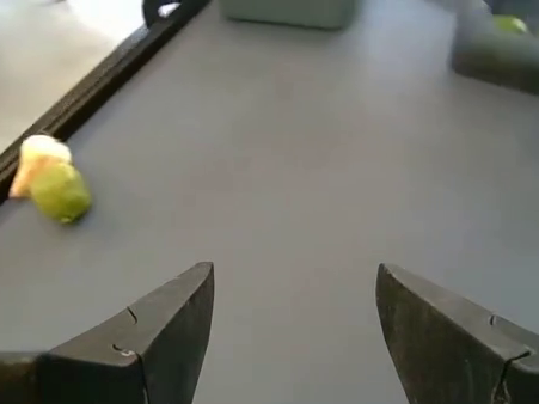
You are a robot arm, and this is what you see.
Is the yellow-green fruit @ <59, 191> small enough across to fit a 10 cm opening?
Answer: Yes
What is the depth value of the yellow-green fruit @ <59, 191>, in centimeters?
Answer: 33.1
